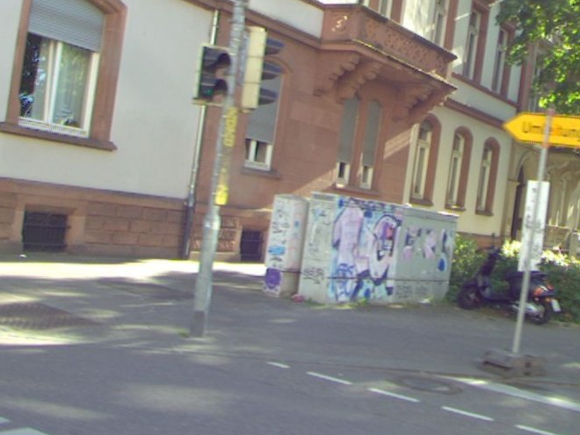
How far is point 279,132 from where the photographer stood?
18775mm

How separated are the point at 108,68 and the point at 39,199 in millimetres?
2500

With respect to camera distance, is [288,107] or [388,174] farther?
[388,174]

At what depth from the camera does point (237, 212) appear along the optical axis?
1763cm

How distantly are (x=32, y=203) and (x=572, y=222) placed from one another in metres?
28.5

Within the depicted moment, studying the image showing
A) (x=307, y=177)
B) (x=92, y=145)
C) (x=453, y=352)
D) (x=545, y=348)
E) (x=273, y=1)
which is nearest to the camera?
(x=453, y=352)

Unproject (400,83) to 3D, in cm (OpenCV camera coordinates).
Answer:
(288, -335, 2226)

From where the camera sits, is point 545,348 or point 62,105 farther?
point 62,105

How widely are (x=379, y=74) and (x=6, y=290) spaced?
12.3m

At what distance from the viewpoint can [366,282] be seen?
13.8 meters

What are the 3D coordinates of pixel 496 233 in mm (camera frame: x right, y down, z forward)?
(7275, 542, 29976)

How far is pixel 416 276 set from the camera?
591 inches

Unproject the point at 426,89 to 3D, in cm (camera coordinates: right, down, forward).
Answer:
(353, -316, 2201)

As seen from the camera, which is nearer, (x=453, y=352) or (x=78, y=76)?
(x=453, y=352)

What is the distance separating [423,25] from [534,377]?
1496 cm

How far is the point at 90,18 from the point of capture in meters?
14.6

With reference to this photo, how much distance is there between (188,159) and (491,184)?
15.5 m

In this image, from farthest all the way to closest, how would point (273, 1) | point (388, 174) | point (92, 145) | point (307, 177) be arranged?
1. point (388, 174)
2. point (307, 177)
3. point (273, 1)
4. point (92, 145)

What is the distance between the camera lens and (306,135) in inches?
766

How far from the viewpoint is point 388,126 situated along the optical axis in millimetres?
22473

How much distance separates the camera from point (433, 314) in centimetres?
1395

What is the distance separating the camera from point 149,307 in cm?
1079

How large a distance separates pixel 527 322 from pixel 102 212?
24.5ft
